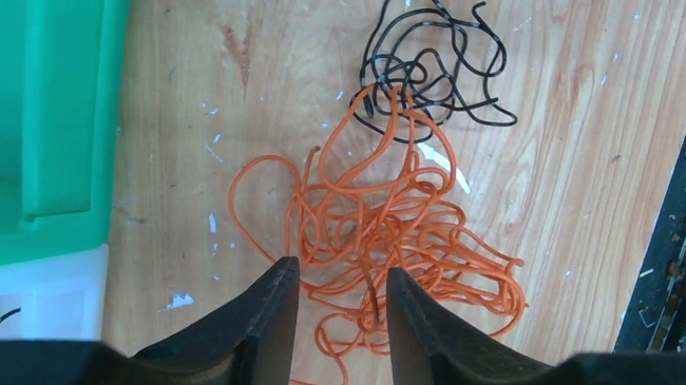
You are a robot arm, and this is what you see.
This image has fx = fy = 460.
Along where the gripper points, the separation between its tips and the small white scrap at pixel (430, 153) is 2.7 in.
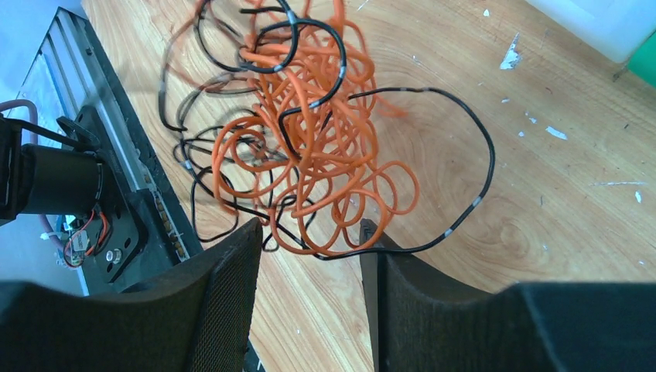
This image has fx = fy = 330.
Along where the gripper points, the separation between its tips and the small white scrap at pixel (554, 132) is 1.2 in.
